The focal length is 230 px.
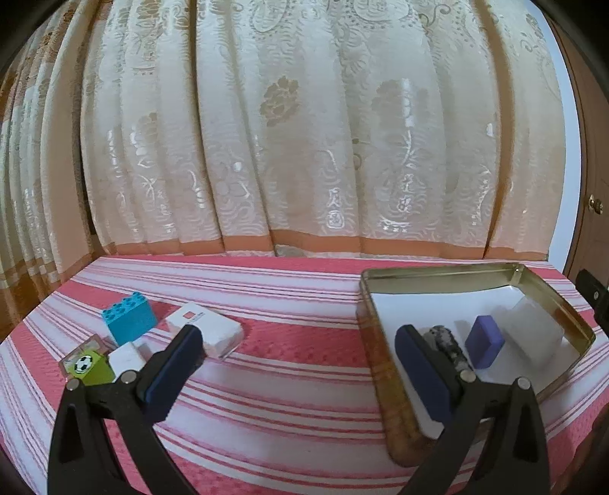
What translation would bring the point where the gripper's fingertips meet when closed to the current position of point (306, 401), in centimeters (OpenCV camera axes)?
(0.8, 8.0, 3.4)

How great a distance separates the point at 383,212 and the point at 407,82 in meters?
0.224

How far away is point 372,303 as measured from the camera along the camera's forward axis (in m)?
0.197

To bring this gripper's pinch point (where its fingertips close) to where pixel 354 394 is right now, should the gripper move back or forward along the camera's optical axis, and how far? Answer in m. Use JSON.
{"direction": "forward", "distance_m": 0.036}

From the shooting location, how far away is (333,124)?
0.291 metres

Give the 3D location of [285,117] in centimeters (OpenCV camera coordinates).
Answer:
(-2.0, -22.2, 31.4)

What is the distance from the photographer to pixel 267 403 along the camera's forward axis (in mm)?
163

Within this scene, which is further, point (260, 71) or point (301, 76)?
point (260, 71)

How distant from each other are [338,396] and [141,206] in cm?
47.8

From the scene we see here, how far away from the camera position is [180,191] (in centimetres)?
36.4

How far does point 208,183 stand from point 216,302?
0.204 metres

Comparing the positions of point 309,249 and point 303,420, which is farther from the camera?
point 309,249

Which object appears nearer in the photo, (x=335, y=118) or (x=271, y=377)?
(x=271, y=377)

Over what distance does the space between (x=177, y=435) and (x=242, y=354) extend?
105 mm

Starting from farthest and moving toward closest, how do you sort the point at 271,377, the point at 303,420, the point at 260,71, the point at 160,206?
the point at 160,206
the point at 260,71
the point at 271,377
the point at 303,420

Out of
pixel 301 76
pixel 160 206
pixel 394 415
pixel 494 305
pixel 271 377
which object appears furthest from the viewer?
pixel 160 206

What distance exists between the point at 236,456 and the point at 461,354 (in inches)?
7.54

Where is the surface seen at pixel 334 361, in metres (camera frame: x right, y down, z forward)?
(0.035, 0.095, 0.203)

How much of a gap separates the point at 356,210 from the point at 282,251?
0.155m

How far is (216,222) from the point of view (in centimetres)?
39.7

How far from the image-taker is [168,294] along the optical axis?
1.017 feet

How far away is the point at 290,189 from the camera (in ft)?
1.221

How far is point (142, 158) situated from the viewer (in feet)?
1.141

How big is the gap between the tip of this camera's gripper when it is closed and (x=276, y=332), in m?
0.122

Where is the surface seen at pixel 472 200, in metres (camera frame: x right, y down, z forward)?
(0.315, -0.108, 0.322)

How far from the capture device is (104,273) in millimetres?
373

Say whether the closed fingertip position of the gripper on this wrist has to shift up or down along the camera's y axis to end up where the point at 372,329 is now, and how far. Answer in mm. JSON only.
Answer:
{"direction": "down", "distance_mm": 24}
